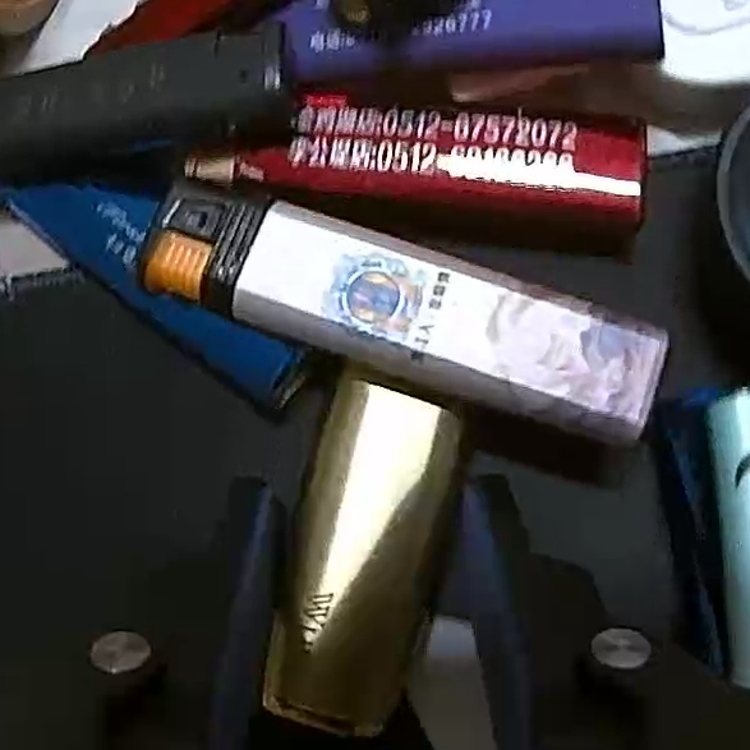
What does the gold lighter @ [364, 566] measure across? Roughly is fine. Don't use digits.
two centimetres

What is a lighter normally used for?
Making a flame

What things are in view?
Several lighters in white, red, blue, purple and black, a shiny gold object, and dark gripper jaws.

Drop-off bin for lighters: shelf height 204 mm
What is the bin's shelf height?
The shelf height for the lighter bin is 204 mm.

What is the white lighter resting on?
The end of a gold object

